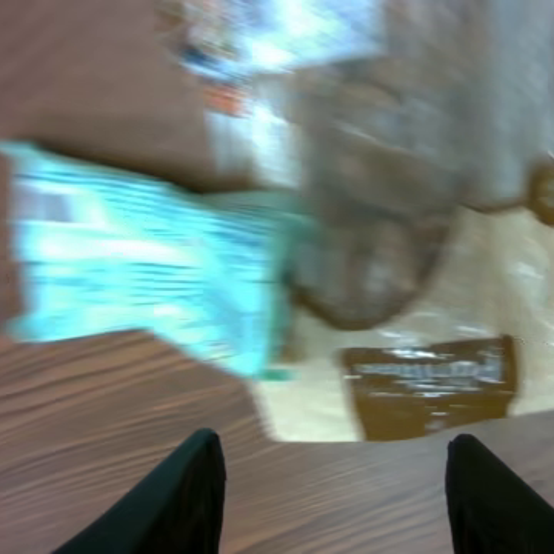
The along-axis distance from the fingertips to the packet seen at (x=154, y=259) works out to 9.7cm.
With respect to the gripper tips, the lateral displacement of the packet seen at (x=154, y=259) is 7.1cm to the left.
